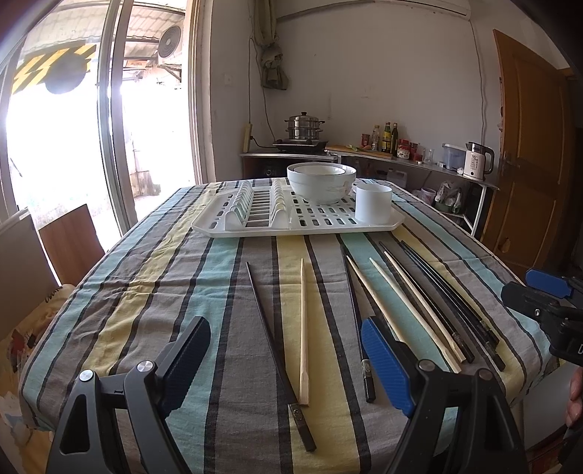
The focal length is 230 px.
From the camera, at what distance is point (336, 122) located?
1.719 m

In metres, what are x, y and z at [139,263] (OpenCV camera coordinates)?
(-0.238, 0.036, 0.300)

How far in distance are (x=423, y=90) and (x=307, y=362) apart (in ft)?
6.504

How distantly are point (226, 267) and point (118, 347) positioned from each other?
0.173 m

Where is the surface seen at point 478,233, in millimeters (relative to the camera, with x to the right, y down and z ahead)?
(1336, -63, 1235)

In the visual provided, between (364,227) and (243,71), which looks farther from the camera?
(243,71)

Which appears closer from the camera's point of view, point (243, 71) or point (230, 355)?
point (230, 355)

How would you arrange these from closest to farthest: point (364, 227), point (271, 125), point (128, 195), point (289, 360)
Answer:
point (289, 360)
point (364, 227)
point (128, 195)
point (271, 125)

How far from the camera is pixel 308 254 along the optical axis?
322 mm

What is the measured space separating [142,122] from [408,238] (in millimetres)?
3175

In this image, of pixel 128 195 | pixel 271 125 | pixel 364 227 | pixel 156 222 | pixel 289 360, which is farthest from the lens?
pixel 271 125

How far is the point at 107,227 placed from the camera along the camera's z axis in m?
0.952

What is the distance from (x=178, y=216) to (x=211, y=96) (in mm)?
1220

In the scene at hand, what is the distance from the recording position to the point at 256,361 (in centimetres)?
16.9

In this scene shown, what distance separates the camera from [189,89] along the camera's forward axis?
1.206 meters

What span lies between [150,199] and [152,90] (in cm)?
154.2

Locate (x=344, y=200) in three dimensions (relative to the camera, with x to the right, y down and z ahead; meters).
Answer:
(0.124, -0.086, 0.527)

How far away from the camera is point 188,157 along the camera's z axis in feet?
4.765

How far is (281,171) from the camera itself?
5.692ft

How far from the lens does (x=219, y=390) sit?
0.141m

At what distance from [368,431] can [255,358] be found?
0.360 feet

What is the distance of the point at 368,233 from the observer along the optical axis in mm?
383

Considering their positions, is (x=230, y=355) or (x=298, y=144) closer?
(x=230, y=355)
